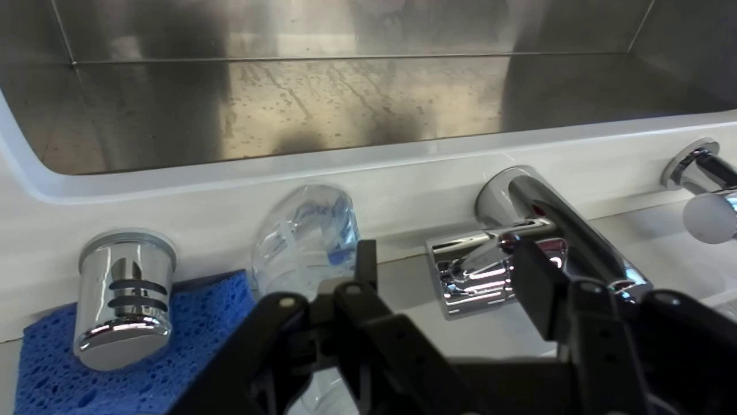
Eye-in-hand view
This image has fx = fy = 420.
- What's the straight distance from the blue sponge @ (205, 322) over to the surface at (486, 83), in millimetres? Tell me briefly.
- The straight-line distance between the blue sponge @ (205, 322) and the surface at (486, 83) is 293 mm.
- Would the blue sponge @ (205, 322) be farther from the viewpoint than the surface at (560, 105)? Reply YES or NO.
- NO
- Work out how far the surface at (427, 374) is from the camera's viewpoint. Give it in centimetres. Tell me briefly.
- Measured from the camera, the surface at (427, 374) is 8 cm away.
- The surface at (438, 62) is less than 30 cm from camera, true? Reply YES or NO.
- NO
